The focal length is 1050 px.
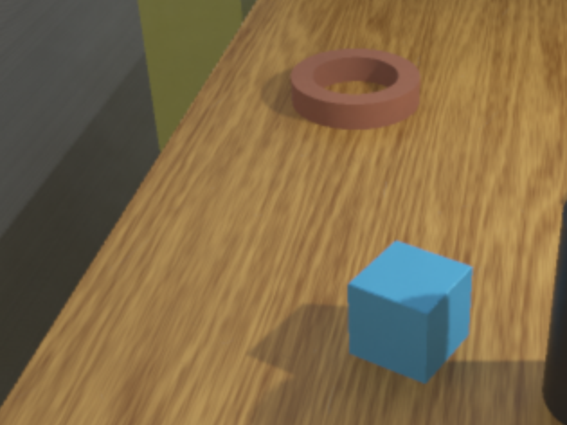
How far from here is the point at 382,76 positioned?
0.963 m

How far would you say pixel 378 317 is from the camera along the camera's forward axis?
618 mm

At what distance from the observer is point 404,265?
0.632m

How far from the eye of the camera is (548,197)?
2.598 ft

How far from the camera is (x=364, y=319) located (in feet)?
2.054

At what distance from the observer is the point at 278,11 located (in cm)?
112.4
